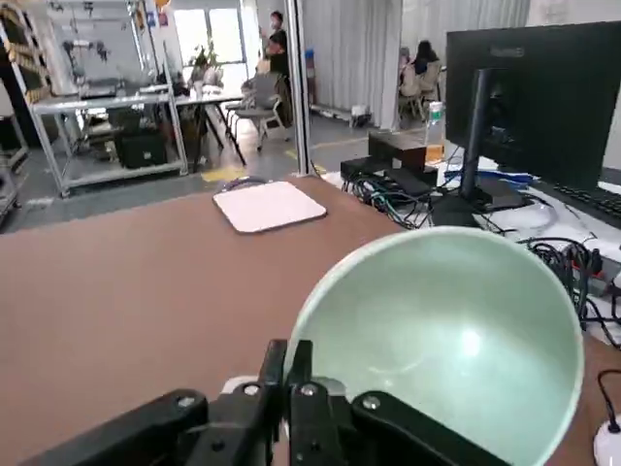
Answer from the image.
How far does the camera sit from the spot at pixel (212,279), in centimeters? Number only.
71.6
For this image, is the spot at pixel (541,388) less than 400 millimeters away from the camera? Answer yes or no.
Yes.
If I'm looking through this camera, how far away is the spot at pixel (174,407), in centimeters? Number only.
10.0
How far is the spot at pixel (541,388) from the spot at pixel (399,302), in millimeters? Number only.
67
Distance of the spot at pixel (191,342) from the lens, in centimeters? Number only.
56.1
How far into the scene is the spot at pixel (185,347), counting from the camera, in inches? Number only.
21.7
